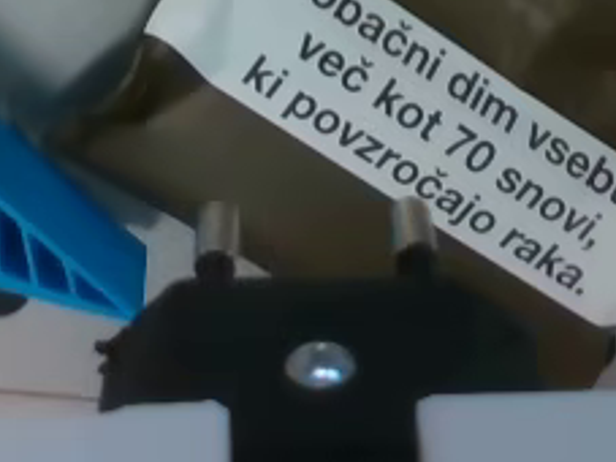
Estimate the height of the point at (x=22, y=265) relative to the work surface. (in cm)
2.8
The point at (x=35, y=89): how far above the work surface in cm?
0.0
